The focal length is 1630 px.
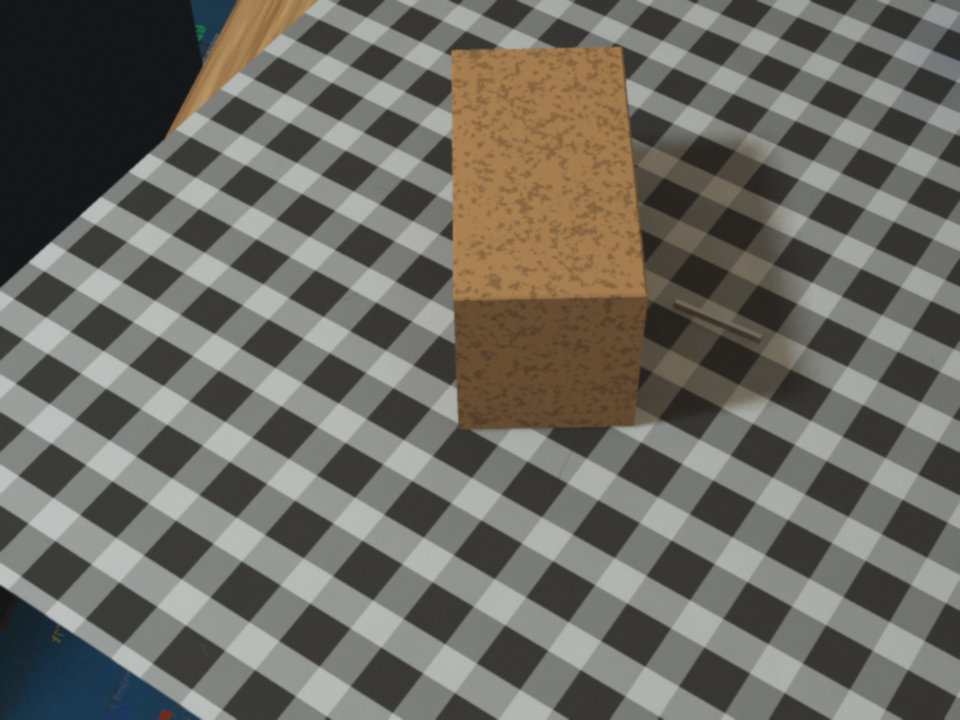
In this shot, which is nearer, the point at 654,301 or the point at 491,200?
the point at 491,200

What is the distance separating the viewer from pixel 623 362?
0.560 meters

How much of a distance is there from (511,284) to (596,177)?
0.186 feet

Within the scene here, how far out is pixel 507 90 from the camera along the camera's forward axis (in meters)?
0.591

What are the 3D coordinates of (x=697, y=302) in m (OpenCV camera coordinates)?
(0.084, -0.022, 0.626)

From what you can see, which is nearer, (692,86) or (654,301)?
(654,301)

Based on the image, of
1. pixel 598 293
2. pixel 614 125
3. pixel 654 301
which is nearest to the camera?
pixel 598 293

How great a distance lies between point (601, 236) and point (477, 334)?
53mm

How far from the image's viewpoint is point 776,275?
63.4cm

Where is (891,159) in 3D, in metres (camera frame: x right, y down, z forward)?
(0.169, -0.083, 0.672)

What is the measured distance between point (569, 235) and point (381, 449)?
0.348 ft

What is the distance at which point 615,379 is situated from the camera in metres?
0.568

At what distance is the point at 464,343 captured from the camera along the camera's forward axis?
55.0 cm

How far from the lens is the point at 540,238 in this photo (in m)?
0.547

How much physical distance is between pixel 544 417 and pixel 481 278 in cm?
7.2

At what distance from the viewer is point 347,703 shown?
1.726 feet

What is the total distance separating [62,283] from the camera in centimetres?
63.6

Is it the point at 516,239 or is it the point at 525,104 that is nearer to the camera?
the point at 516,239

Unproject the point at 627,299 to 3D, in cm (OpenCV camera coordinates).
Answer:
(4.8, -2.0, 53.3)

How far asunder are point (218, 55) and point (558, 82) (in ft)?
0.628

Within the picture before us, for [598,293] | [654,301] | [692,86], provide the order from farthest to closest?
[692,86]
[654,301]
[598,293]

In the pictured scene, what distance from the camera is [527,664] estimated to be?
1.751 ft

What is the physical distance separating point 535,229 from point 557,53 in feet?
0.288
